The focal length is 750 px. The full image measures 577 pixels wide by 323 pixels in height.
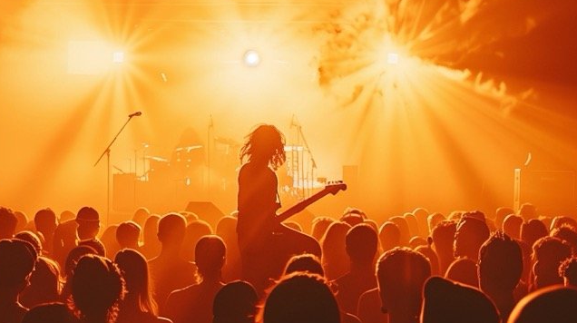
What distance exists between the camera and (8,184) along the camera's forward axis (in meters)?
18.2

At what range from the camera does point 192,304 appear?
14.4 feet

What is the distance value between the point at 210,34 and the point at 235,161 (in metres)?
4.07

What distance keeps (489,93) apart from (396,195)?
3.19 m

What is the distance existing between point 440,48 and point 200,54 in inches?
249

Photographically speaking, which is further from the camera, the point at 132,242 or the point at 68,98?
the point at 68,98

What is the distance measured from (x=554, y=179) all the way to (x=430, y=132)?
15.2 feet

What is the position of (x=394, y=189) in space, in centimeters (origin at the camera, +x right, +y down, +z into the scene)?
(259, 70, 1873)

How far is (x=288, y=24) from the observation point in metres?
18.2

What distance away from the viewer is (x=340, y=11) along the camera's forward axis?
1696 centimetres

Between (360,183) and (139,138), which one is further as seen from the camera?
(139,138)

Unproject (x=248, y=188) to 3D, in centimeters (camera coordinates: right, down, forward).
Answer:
(-31, 21, 570)

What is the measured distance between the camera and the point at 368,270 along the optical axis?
4755 mm

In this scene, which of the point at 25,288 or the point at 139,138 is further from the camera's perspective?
the point at 139,138

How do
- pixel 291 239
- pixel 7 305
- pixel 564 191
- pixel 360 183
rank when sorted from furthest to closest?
1. pixel 360 183
2. pixel 564 191
3. pixel 291 239
4. pixel 7 305

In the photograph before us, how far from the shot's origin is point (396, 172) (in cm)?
1910

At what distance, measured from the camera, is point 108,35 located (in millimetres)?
17989

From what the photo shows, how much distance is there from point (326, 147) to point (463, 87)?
415cm

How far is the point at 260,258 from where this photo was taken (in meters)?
5.49

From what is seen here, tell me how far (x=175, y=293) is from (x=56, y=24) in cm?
1413

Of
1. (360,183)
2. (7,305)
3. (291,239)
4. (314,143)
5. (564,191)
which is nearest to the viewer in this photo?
(7,305)

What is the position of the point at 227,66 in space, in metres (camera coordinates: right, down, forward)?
(-1.67, -2.55, 20.54)

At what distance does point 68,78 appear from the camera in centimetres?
1857
